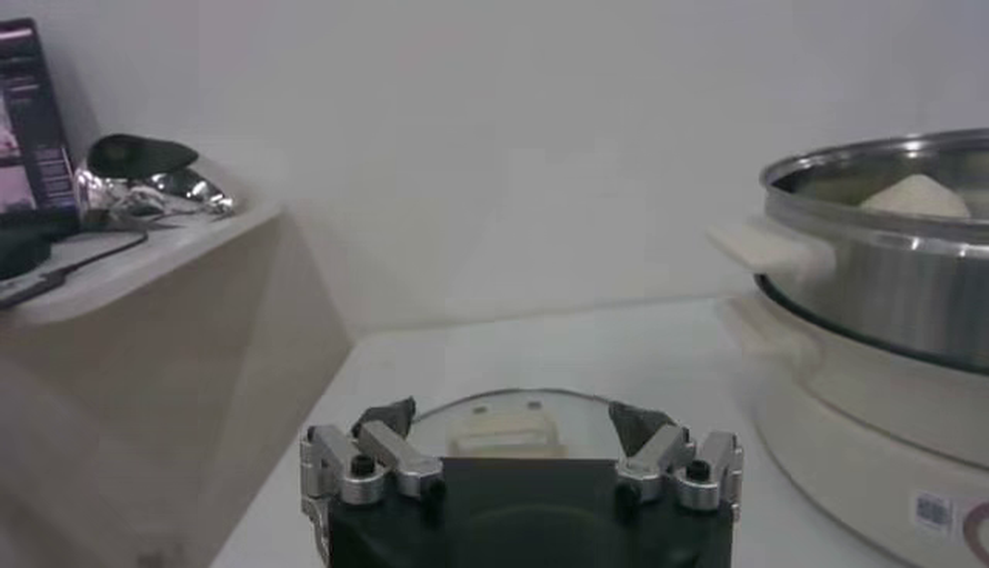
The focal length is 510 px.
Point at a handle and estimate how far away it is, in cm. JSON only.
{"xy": [778, 250], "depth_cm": 30.0}
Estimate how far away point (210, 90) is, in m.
0.641
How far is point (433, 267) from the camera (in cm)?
70.1
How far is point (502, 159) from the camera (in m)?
0.643
